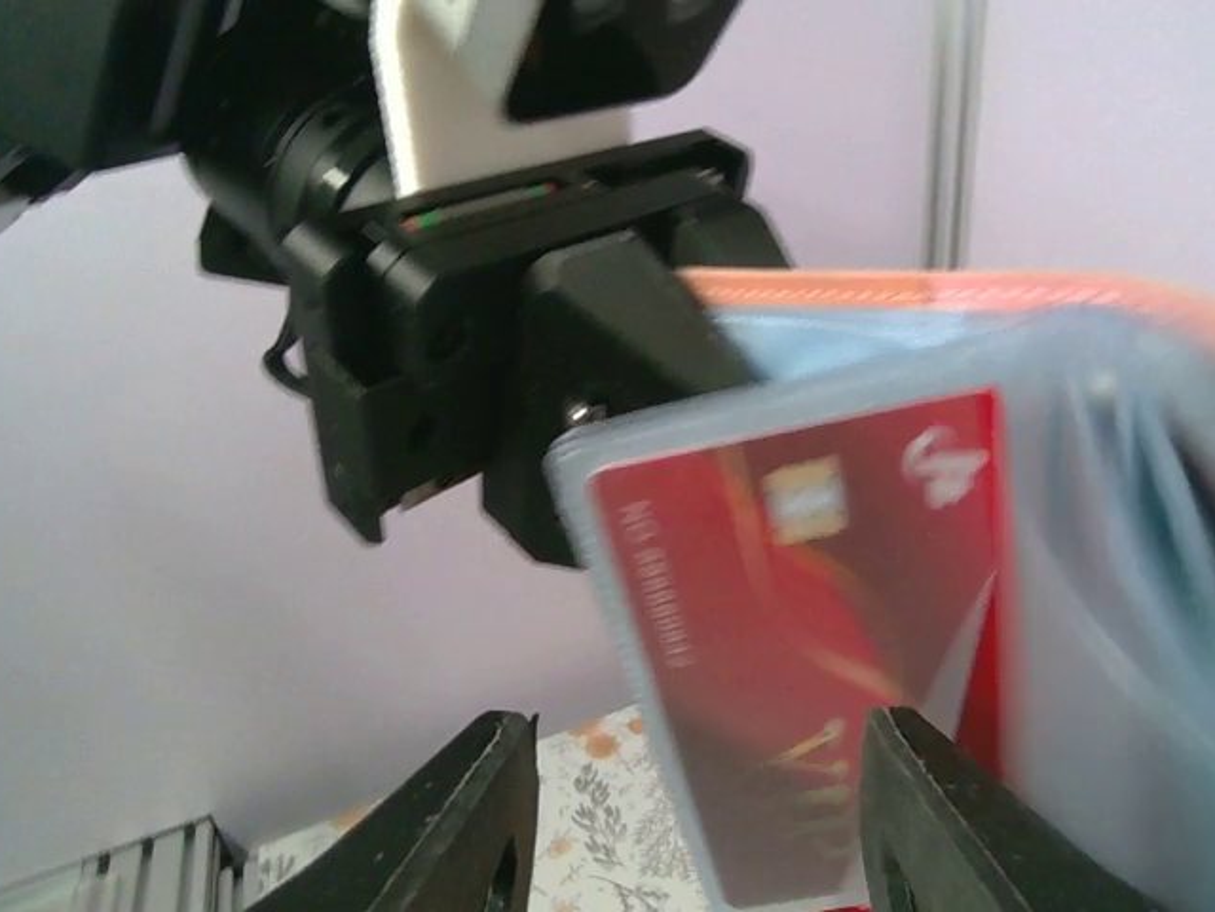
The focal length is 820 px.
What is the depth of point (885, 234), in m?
0.739
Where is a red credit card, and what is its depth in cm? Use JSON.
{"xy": [807, 542], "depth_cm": 10.3}
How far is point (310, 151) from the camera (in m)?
0.171
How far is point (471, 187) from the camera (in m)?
0.140
